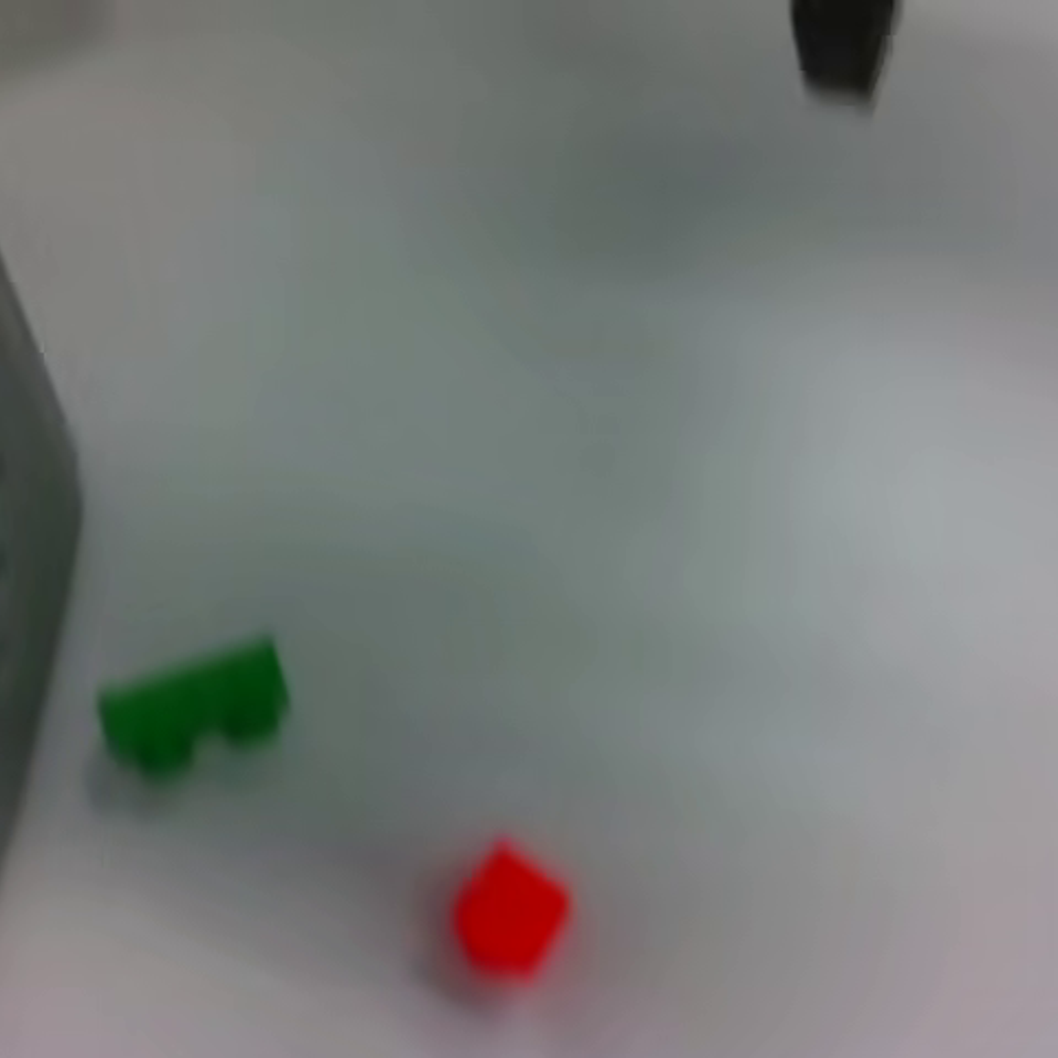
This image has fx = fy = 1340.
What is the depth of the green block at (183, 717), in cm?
22.0
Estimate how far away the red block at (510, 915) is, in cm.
21.9
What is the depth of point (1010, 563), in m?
0.248
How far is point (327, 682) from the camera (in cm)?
24.2
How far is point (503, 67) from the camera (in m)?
0.292
